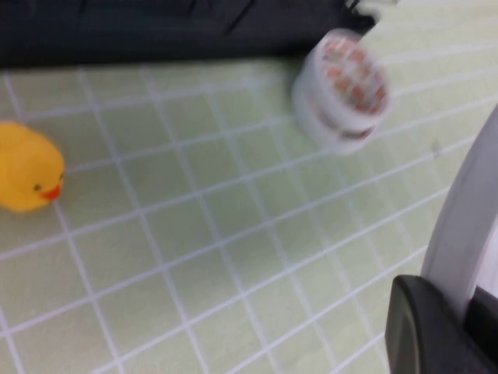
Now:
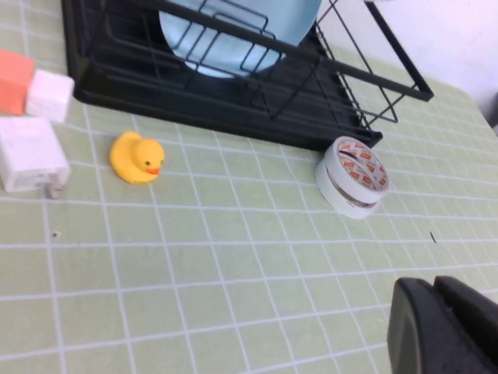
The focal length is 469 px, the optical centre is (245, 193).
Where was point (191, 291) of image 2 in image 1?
[143, 359]
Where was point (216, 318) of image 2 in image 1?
out of view
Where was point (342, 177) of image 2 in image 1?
[331, 104]
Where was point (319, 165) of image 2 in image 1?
[296, 85]
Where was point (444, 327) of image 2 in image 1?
on the gripper
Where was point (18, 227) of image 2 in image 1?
out of view
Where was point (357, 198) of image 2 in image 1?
[350, 129]
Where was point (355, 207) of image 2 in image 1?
[347, 141]
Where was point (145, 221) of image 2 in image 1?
[56, 269]
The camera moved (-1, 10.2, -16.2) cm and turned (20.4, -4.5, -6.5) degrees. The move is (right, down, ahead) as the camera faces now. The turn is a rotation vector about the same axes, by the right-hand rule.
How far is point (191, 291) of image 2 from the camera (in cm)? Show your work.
Same point in image 1: (143, 359)
Lens distortion: small
Without the rotation = (143, 359) rotated by (-20.4, 4.5, 6.5) degrees = (131, 564)
Disparity in y = 564 − 291 = 273 px
Pixels from centre = 564 − 193 = 371 px
Depth = (focal length × move down − pixels from centre × move ahead) / disparity = (469 × 10.2 − 371 × (-16.2)) / 273 = (4783.8 − (-6010.2)) / 273 = 10794 / 273 = 39.5 cm
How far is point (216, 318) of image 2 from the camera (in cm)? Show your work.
Same point in image 1: out of view, so can't triangulate
Depth by eye ≈ 39.6 cm
